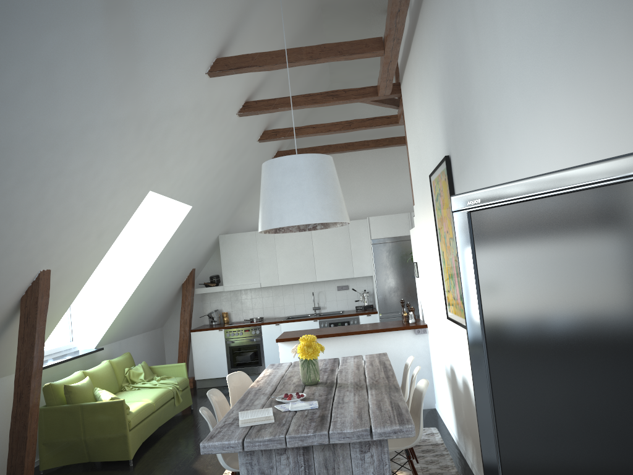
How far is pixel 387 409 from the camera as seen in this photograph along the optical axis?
318 centimetres

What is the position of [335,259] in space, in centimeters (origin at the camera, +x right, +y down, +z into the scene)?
(30, 35, 871)

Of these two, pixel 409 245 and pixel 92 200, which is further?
pixel 409 245

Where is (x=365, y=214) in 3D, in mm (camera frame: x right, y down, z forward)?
(823, -388, 9182)

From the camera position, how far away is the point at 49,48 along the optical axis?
3.06 meters

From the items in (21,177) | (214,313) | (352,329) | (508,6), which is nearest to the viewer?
(508,6)

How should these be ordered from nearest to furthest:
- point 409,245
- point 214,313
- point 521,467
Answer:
point 521,467, point 409,245, point 214,313

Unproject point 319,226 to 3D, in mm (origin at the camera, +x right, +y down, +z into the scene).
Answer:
(23, -93, 4444)

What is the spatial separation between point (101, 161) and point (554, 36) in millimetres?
3503

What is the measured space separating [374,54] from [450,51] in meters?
1.65

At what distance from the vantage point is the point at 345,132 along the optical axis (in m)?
7.57

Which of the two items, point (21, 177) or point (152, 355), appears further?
point (152, 355)

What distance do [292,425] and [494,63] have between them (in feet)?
7.04

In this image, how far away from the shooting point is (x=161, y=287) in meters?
7.79

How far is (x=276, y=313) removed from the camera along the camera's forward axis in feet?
30.2

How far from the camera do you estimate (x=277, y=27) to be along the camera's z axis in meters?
5.78

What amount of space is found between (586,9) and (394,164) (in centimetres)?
768

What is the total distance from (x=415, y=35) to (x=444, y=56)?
47.1 inches

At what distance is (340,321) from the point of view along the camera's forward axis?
27.4 feet

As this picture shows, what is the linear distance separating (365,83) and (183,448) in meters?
6.44

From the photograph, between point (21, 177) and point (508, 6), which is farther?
point (21, 177)

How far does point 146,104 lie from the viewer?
436 centimetres

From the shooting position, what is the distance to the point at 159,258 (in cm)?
694
